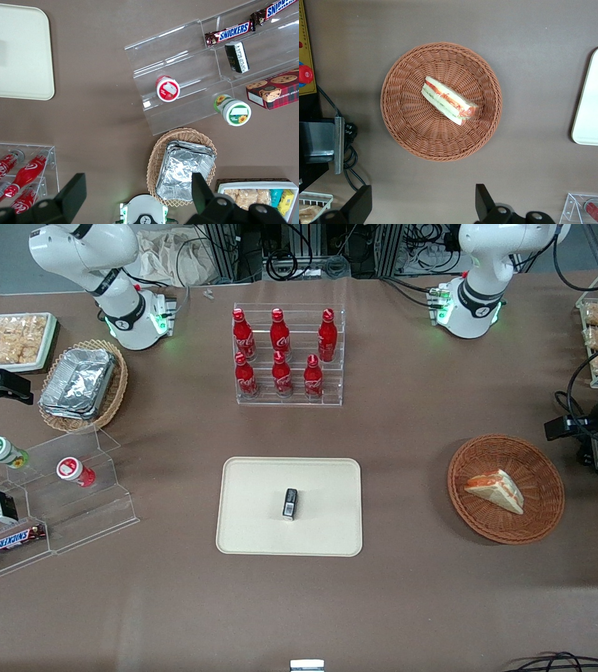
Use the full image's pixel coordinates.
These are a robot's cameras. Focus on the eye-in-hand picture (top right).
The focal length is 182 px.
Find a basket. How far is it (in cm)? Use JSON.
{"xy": [392, 100], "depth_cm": 45.7}
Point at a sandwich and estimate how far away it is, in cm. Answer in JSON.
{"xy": [448, 100], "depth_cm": 38.8}
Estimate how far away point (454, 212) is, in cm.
58.3
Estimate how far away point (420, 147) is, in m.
0.485
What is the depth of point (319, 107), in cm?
49.5
